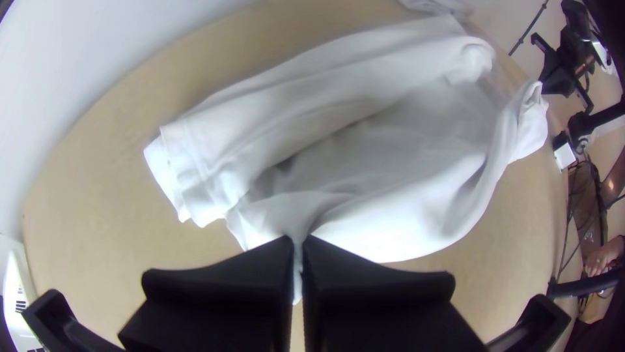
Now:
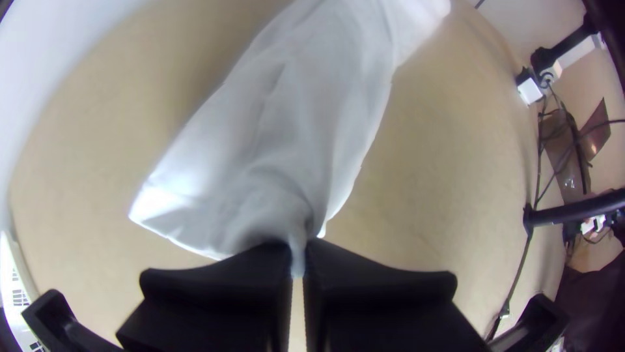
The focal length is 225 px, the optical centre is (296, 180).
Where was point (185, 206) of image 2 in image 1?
hidden
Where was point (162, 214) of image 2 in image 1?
hidden
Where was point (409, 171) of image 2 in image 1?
[463, 271]
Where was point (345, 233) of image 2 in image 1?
hidden
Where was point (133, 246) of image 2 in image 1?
hidden
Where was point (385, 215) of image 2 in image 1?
hidden
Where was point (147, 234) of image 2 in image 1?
hidden
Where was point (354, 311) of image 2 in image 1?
on the gripper
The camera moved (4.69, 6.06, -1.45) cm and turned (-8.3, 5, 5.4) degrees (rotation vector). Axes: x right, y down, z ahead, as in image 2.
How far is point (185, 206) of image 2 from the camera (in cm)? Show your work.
In image 1: hidden, so can't triangulate
Depth by eye ~ 18.0 cm
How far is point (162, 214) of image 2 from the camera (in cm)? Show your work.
In image 1: hidden, so can't triangulate
Depth by eye ~ 17.6 cm
